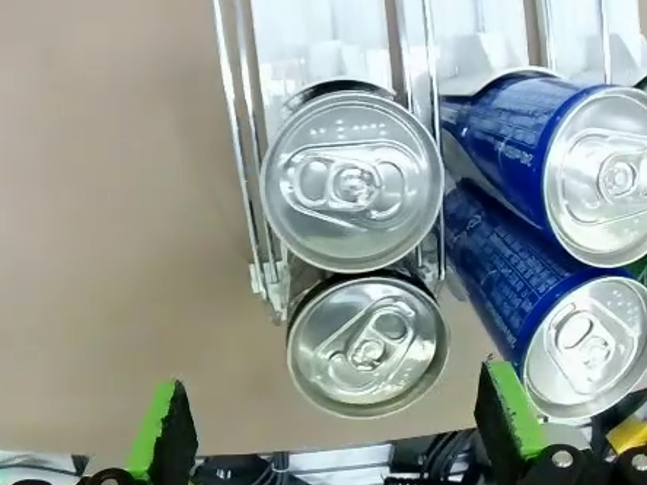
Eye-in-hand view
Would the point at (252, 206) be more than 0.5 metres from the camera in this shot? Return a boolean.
false
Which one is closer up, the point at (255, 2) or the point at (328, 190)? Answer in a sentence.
For the point at (255, 2) versus the point at (328, 190), closer to the camera is the point at (328, 190).
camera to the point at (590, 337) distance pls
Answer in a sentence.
The point at (590, 337) lies at roughly 0.147 metres from the camera.
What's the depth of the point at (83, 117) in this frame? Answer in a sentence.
The image puts the point at (83, 117) at a depth of 0.258 metres.
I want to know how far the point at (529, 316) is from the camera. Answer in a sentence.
Along the camera's viewing axis, the point at (529, 316) is 0.150 metres out.
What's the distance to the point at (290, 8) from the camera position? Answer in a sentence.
The point at (290, 8) sits 0.238 metres from the camera.
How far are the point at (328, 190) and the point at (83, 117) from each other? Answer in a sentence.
The direct distance between the point at (328, 190) and the point at (83, 117) works out to 0.179 metres.
